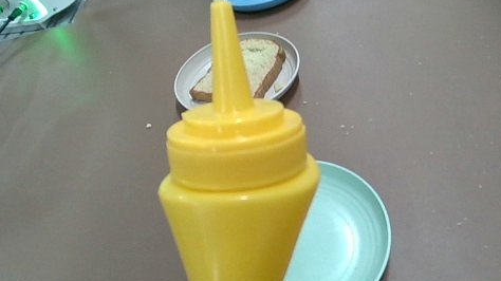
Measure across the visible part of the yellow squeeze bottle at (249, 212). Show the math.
Actual size ≈ 4.0 cm
Opposite edges: (160, 188), (300, 227)
Apparent size = √((300 - 160)² + (227 - 188)²) = 145 px
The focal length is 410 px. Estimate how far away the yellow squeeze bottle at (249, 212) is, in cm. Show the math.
Distance = focal length × actual size / apparent size = 410 × 4.0 / 145 = 11.3 cm
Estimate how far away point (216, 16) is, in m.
0.108
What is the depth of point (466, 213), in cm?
43.4
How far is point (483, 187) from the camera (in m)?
0.450
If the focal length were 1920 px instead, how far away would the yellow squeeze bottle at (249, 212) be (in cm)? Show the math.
Distance = focal length × actual size / apparent size = 1920 × 4.0 / 145 = 53.0 cm
